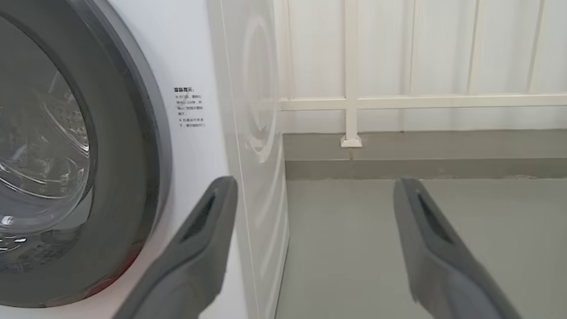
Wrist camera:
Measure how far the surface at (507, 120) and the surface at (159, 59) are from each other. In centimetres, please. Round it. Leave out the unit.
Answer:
146
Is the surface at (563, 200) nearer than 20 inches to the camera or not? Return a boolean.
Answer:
False
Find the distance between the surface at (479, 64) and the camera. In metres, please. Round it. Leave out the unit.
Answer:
1.30
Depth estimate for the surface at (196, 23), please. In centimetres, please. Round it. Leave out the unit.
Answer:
42
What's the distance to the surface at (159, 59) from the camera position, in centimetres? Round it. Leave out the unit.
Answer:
44
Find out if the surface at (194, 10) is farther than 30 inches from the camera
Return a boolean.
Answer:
False
